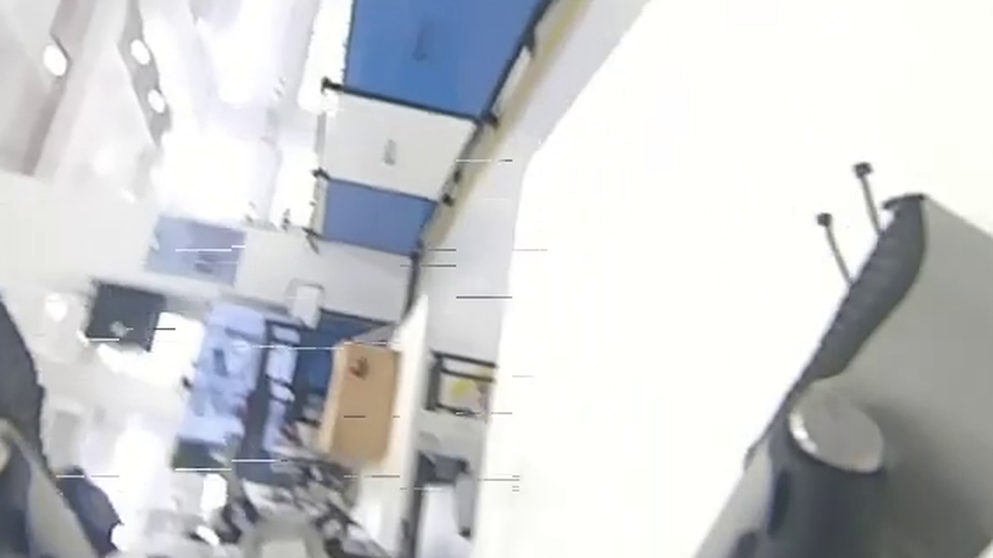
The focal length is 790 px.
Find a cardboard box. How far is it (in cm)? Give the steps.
Pixel: (365, 374)
Endpoints: (348, 464), (372, 345)
Apparent size = √((372 − 348)² + (464 − 345)²) = 121 px
Actual size ≈ 32.2 cm
Depth = focal length × actual size ÷ apparent size = 790 × 32.2 ÷ 121 = 210.2 cm
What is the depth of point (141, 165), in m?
5.395
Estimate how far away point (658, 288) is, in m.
0.547
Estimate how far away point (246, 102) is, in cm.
545.8
